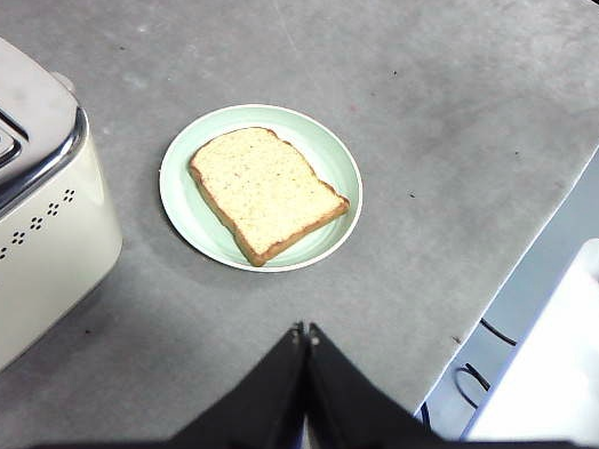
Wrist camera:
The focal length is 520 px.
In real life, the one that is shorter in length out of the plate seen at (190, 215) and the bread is the bread.
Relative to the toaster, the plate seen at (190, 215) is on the right in the image.
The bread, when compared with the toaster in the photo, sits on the right.
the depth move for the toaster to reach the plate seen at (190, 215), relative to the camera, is farther
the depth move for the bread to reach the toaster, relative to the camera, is closer
